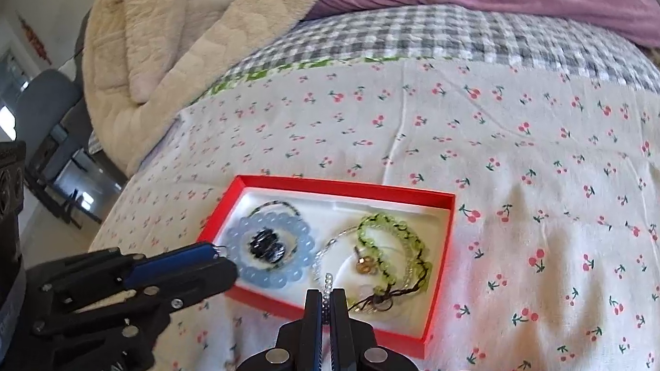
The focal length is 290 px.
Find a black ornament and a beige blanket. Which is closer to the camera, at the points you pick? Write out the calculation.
Black ornament: at (265, 245), depth ≈ 20.3 cm
Beige blanket: at (159, 41), depth ≈ 50.8 cm
Depths: 20.3 < 50.8
Closer to the camera: black ornament
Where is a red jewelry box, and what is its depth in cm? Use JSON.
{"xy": [432, 209], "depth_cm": 18.1}
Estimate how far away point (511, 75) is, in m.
0.236
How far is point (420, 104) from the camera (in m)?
0.284
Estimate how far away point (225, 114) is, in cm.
41.3
